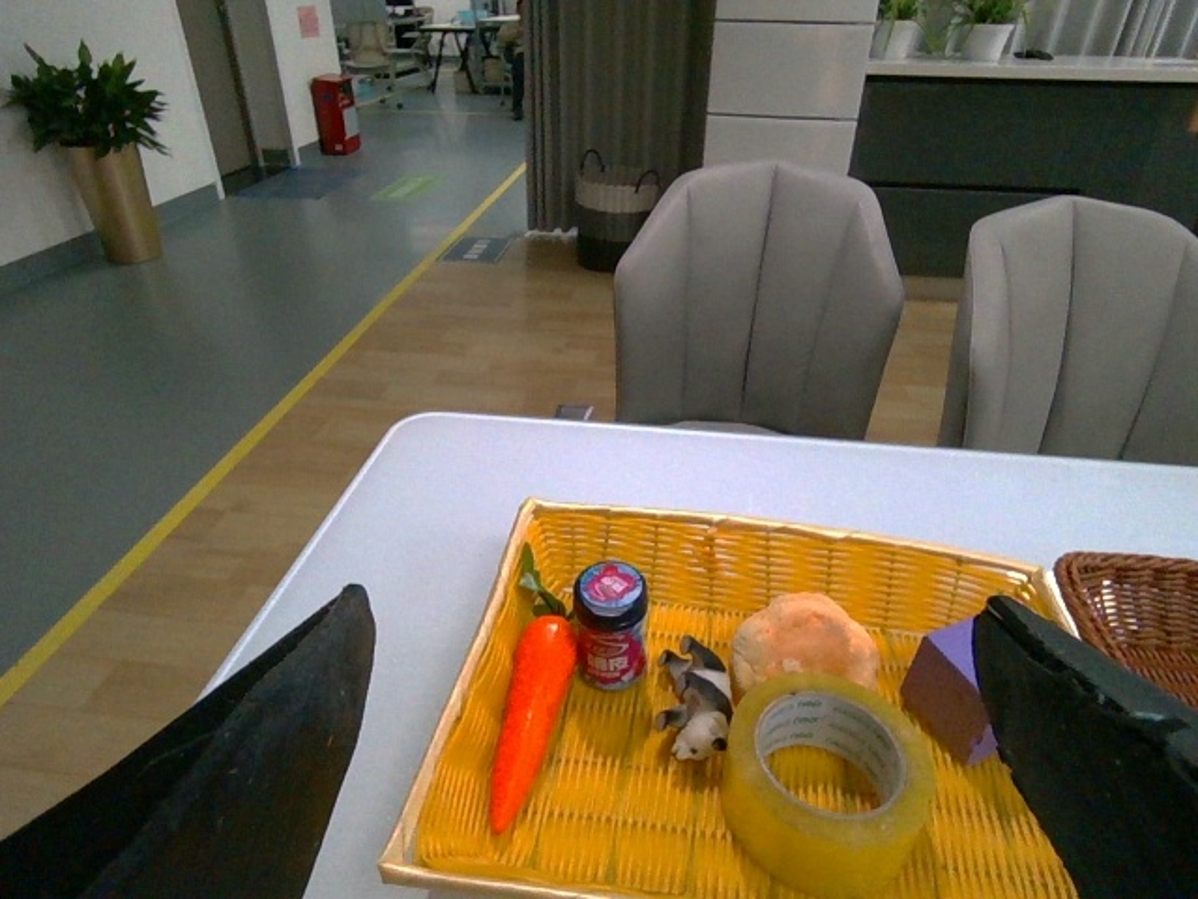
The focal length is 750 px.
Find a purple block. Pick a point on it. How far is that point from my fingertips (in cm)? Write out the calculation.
Where the fingertips would meet: at (663, 618), depth ≈ 10.2 cm
Purple block: at (942, 697), depth ≈ 45.6 cm
Ahead = object depth − fingertip depth = 45.6 − 10.2 = 35.4 cm
Right of the fingertips ≈ 20.3 cm
Down from the fingertips ≈ 12.4 cm
Distance = √(ahead² + right² + down²) = √(35.4² + 20.3² + 12.4²) = 42.6 cm
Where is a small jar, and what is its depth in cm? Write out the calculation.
Pixel: (609, 590)
Opposite edges: (610, 560), (610, 690)
Apparent size = 690 − 560 = 130 px
True size ≈ 8.7 cm
Distance from the camera = focal length × true size ÷ apparent size = 750 × 8.7 ÷ 130 = 50.2 cm
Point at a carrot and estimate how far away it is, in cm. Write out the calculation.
Pixel: (547, 650)
Opposite edges: (507, 689), (565, 698)
Apparent size = √((565 − 507)² + (698 − 689)²) = 59 px
True size ≈ 3.6 cm
Distance from the camera = focal length × true size ÷ apparent size = 750 × 3.6 ÷ 59 = 45.8 cm
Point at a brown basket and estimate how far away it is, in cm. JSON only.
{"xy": [1133, 604], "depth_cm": 53.3}
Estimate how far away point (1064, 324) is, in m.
0.964
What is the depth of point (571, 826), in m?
0.418
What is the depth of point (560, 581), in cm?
56.3
